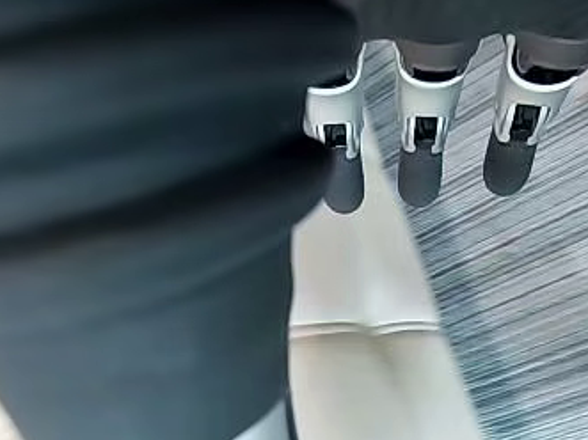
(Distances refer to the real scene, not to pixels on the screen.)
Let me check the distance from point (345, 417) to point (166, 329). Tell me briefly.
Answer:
They're about 30.9 cm apart.
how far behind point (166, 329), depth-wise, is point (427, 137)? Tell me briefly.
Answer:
Around 10.1 cm, I think.
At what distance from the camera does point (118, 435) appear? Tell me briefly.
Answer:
Estimated at 6.6 cm.
